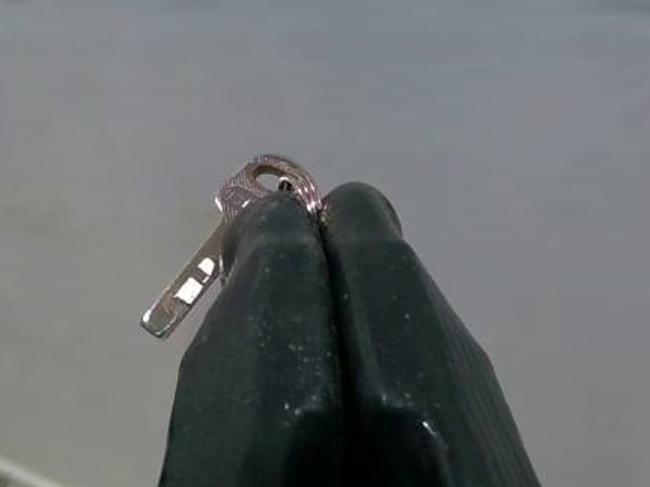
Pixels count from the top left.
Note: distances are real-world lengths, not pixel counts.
distance pixel column 56, row 483 and pixel column 239, row 0
Answer:
Somewhere around 850 mm.
Give me the depth of pixel column 56, row 483.
Answer:
961 mm or so.
Checking: how far is pixel column 411, row 313 from my camera right now?
Answer:
About 66 mm.
What's the distance to pixel column 303, row 307 from the camera position?
Answer:
Looks like 66 mm.
Using depth, how far is pixel column 288, row 280 from pixel column 295, row 212?
Answer:
About 22 mm apart.
What distance is pixel column 288, row 280 from the camera at?
Answer:
Pixel column 288, row 280 sits about 69 mm away.
Which of pixel column 239, row 0 and pixel column 295, row 212 is at the greater distance from the camera?
Answer:
My answer is pixel column 239, row 0.
Could you tell me how far apart pixel column 303, row 307 and pixel column 264, row 341 really are?
Answer:
Roughly 7 mm in a straight line.
